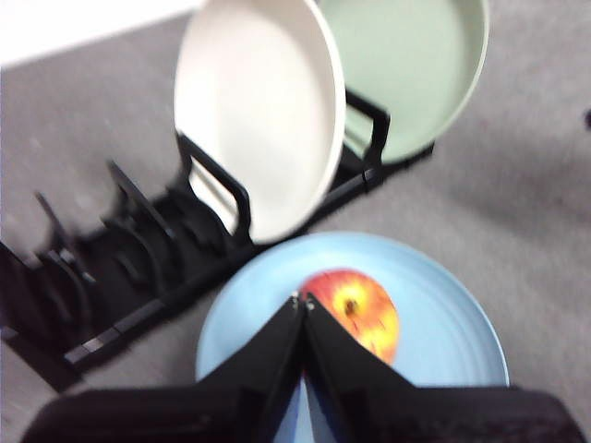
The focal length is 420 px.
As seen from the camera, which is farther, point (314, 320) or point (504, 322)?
point (504, 322)

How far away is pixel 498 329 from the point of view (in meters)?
0.31

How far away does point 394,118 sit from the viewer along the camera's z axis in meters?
0.41

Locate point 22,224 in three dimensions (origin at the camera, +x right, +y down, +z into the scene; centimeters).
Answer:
(-27.1, 0.3, 40.8)

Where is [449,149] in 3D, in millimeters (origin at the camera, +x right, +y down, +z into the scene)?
(162, -80, 465)

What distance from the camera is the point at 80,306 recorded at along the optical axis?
312 mm

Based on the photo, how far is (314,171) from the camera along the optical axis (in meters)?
0.31

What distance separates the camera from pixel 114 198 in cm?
42.9

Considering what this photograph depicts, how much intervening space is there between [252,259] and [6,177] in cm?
31.1

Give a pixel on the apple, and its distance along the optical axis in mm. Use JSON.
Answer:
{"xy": [360, 315], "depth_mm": 254}

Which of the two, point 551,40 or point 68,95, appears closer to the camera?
point 68,95

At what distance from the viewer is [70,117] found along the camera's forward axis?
53.9 centimetres

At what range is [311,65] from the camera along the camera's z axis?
1.016ft

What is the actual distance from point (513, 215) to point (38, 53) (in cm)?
71.3

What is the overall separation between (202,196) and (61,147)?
0.736 ft

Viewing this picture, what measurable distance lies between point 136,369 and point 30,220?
212 millimetres

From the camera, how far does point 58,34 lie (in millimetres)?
660
